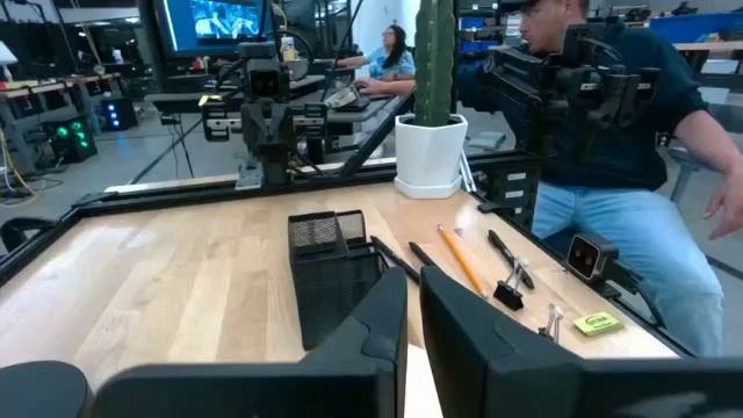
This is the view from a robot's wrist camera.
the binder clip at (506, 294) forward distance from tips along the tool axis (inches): 10.3
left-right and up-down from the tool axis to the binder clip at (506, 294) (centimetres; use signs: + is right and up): [+13.4, -17.0]
